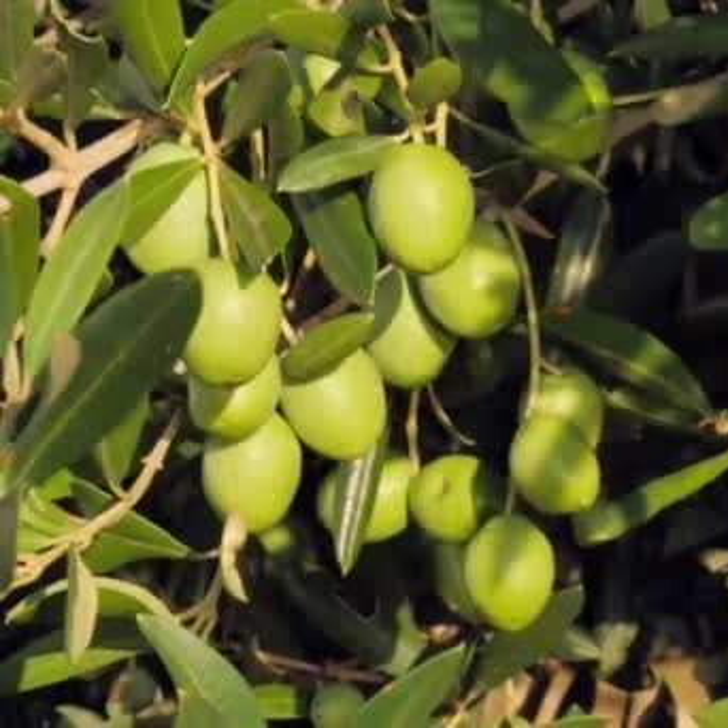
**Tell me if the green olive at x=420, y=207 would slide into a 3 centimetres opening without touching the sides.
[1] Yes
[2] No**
1

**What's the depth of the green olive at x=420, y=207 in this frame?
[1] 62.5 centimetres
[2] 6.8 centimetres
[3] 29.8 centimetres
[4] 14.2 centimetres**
1

